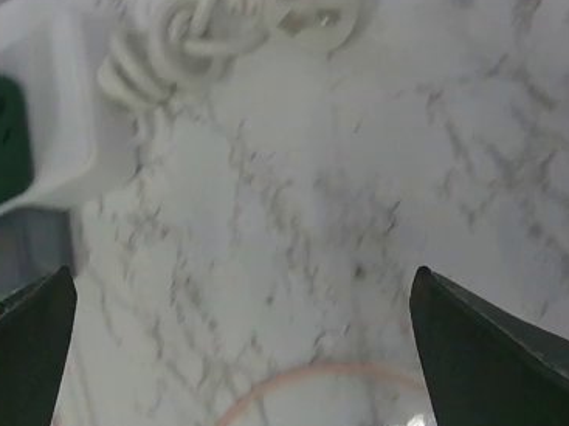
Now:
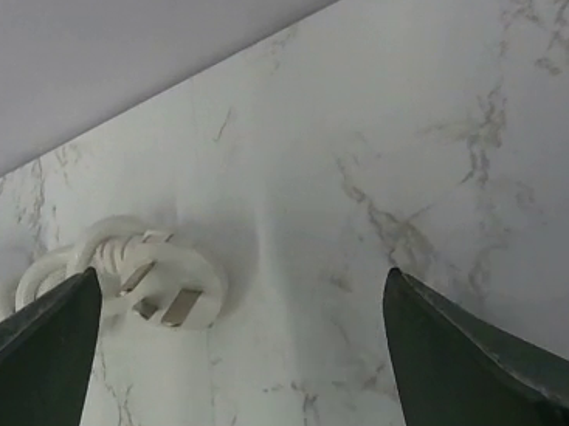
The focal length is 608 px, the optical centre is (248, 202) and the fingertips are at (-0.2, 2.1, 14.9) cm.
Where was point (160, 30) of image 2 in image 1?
out of view
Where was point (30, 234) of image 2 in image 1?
[112, 15]
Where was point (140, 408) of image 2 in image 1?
[255, 138]
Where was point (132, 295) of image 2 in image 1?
[275, 13]
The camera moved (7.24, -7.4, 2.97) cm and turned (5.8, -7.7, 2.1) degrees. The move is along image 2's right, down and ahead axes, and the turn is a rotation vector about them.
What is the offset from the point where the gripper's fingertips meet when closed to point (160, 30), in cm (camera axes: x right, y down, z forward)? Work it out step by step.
Same point in image 1: out of view, so can't triangulate
Estimated depth ≈ 20.2 cm
Right of the camera = (x - centre x) · depth / focal length = (160 - 248) · 20.2 / 608 = -2.9 cm
Down from the camera = (y - centre y) · depth / focal length = (30 - 202) · 20.2 / 608 = -5.7 cm
Offset = (right, down, depth) - fingertips = (-2.9, -5.7, 20.2) - (-0.2, 2.1, 14.9) = (-2.7, -7.8, 5.3) cm
Between the fingers? no
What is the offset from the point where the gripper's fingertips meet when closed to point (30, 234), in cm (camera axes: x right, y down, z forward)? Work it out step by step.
Same point in image 1: (112, 15)
Lens distortion: small
Corrected for the turn = (112, 15) rotated by (-5.8, 7.7, -2.1) degrees = (193, 87)
Parallax in x = 193 - 30 = 163 px
Pixels from centre = 193 - 248 = -55 px
Depth = (focal length · move right - pixels from centre · move ahead) / parallax = (608 · 7.24 - (-55) · 2.97) / 163 = (4401.92 - (-163.35)) / 163 = 4565.27 / 163 = 28.0 cm
Right of the camera = (x - centre x) · depth / focal length = (30 - 248) · 28.0 / 608 = -10.0 cm
Down from the camera = (y - centre y) · depth / focal length = (234 - 202) · 28.0 / 608 = 1.5 cm
Offset = (right, down, depth) - fingertips = (-10.0, 1.5, 28.0) - (-0.2, 2.1, 14.9) = (-9.8, -0.6, 13.1) cm
Between the fingers? no
